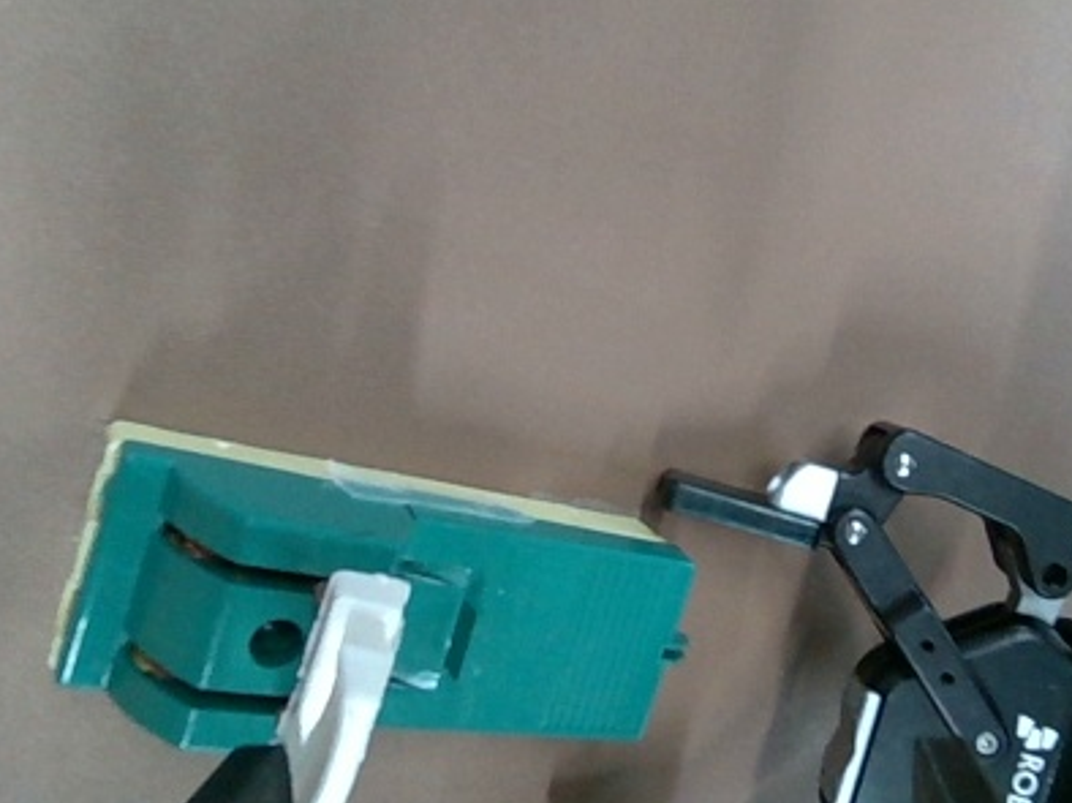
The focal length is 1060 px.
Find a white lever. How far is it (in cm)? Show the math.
Pixel: (357, 630)
Opposite edges: (295, 691), (375, 716)
Size in pixels = sqrt((375 - 295)**2 + (716 - 691)**2) = 84 px
True size ~ 1.3 cm
Depth = focal length * true size / size in pixels = 1060 * 1.3 / 84 = 16.4 cm
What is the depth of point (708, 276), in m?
0.255
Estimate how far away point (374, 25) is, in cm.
20.7
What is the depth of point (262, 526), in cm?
16.8
